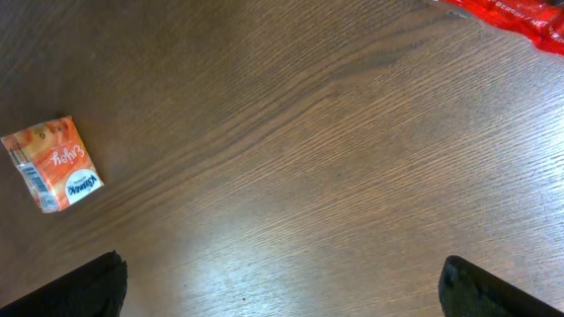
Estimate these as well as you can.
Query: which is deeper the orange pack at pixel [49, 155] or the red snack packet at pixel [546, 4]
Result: The orange pack.
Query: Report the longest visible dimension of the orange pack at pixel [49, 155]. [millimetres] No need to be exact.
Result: 75 mm.
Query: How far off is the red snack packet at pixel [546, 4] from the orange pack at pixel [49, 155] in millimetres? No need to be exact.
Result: 349 mm.
